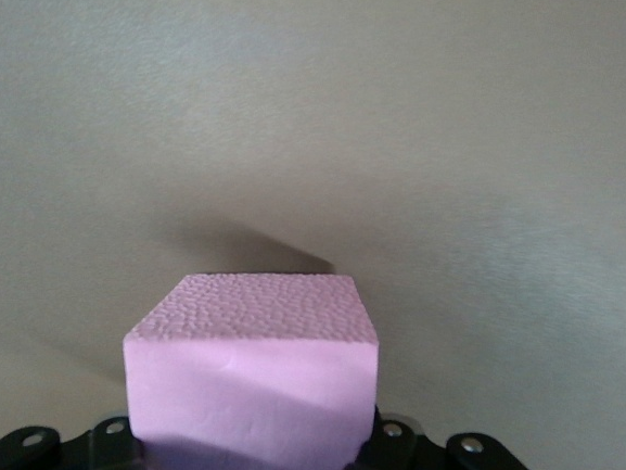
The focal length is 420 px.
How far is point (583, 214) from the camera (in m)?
0.162
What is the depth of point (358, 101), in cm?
15.4
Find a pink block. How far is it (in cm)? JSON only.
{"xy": [253, 367], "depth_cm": 10.1}
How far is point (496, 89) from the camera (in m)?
0.153
